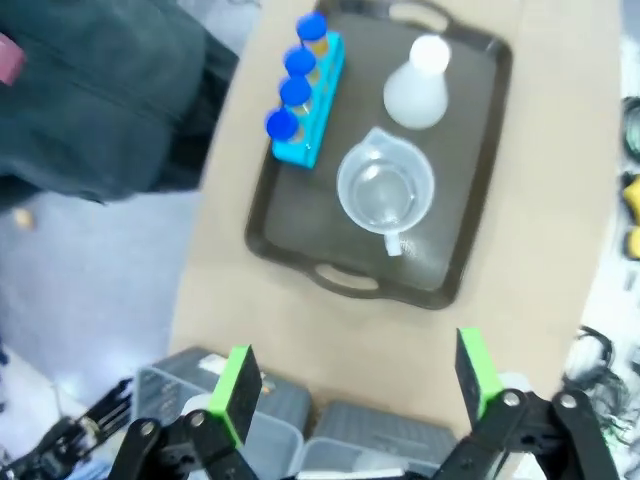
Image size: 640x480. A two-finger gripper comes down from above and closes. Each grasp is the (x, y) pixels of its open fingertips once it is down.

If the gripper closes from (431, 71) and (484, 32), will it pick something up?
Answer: No

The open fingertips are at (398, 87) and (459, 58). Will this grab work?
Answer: Yes

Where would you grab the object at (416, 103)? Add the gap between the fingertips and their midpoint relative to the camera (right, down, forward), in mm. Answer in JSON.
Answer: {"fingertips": [[395, 66], [449, 86]], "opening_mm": 60, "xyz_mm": [104, -176, 340]}

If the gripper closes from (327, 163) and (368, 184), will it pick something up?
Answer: Yes

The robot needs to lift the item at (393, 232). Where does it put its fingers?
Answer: [[325, 159], [373, 183]]

